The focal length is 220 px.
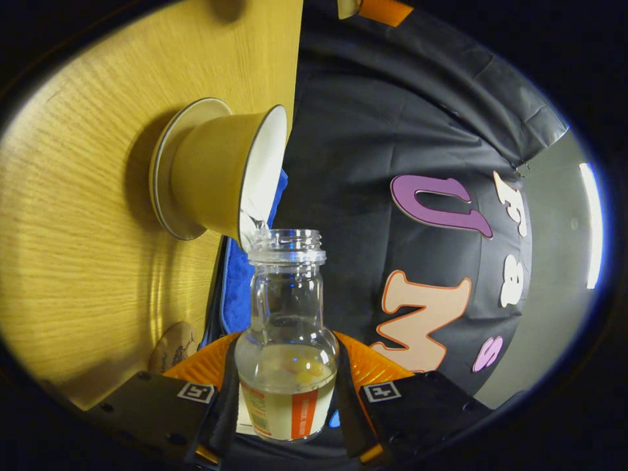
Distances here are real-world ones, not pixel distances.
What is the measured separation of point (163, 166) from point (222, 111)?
73 mm

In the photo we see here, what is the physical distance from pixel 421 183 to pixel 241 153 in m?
0.659

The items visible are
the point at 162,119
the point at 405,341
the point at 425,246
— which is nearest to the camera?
the point at 162,119

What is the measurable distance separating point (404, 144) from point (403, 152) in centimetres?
3.2

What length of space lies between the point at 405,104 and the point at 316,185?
0.530 metres

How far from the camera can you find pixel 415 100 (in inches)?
23.02

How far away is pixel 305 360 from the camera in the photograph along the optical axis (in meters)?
0.087

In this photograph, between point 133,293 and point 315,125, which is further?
point 315,125

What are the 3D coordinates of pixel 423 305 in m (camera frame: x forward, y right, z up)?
(0.503, 0.315, -0.219)

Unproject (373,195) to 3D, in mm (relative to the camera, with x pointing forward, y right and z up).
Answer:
(587, 175, 133)

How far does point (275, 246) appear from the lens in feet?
0.316

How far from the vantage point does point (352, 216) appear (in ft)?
1.897

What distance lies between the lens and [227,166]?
8.6 centimetres

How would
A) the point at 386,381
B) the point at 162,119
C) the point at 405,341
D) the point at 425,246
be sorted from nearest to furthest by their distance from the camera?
1. the point at 386,381
2. the point at 162,119
3. the point at 405,341
4. the point at 425,246

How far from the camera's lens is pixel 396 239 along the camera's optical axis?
1.841 feet

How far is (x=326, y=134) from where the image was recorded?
58.2 cm

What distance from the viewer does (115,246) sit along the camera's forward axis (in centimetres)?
7.9

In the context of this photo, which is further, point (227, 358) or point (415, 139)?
point (415, 139)

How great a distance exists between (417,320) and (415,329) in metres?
0.031

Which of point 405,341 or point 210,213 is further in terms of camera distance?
point 405,341

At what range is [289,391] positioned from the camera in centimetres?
7.8

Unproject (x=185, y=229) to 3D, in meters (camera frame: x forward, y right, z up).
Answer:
(0.123, -0.087, 0.005)

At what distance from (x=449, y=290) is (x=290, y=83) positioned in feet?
2.559
